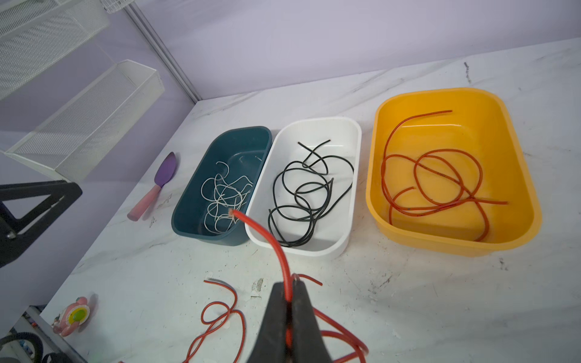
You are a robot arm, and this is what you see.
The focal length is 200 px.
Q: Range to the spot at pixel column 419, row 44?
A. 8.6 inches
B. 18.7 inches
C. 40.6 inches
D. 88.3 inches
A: B.
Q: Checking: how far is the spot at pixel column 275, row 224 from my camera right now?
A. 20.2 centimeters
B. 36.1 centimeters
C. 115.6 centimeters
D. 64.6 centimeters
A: B.
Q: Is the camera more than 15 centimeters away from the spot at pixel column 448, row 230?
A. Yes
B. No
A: A.
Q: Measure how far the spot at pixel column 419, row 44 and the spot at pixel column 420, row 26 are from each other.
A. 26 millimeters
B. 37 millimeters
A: B.
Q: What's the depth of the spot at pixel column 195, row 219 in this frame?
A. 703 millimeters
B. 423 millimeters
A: B.
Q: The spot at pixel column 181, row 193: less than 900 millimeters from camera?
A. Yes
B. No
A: A.
